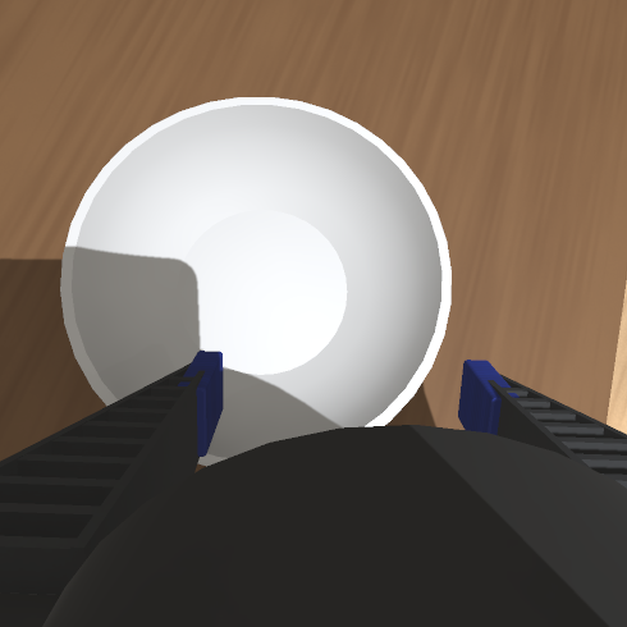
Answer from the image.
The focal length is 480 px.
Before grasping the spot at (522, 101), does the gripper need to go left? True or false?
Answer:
False
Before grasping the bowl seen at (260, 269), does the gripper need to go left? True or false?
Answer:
True
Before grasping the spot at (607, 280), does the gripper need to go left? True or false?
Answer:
False
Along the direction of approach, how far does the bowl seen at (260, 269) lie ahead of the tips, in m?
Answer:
0.044 metres forward.
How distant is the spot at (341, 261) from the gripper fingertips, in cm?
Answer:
5.5 centimetres away.
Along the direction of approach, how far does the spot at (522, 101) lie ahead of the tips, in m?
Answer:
Looks like 0.095 metres.
